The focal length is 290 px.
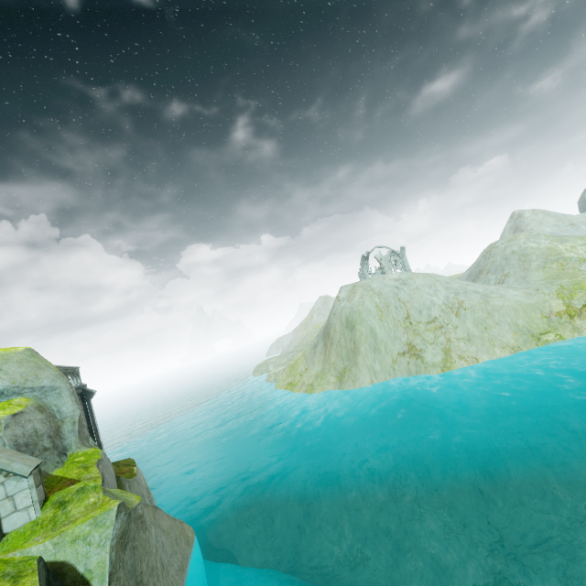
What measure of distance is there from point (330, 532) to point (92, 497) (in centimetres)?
1520

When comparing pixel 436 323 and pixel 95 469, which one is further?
pixel 436 323

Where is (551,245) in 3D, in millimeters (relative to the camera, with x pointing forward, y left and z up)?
(25953, -22912, 4177)

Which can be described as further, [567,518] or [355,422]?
[355,422]

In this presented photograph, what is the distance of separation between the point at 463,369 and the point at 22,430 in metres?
23.6

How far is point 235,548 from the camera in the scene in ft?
60.7

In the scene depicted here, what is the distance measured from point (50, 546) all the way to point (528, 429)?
67.2ft

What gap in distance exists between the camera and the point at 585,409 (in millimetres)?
15695

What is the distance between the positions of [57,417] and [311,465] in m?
15.8

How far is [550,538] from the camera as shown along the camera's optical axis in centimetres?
1289

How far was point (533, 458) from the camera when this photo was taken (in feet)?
49.5

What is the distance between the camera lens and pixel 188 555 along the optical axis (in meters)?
10.6

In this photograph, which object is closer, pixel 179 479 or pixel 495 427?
pixel 495 427

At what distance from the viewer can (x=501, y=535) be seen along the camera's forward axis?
14.0 metres

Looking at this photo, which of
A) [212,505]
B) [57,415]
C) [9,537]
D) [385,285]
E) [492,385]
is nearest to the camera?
[9,537]

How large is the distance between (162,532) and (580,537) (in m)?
16.8

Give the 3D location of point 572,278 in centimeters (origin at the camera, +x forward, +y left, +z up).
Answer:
(2245, -2144, 109)

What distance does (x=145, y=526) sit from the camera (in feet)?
27.5

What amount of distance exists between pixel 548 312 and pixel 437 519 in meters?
16.0

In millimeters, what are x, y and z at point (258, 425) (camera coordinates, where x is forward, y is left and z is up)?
(31062, 3640, -14027)

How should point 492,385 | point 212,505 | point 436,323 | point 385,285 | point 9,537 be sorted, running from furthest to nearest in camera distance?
point 385,285, point 436,323, point 212,505, point 492,385, point 9,537

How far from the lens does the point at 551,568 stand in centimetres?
1184

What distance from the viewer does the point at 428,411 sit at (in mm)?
20812
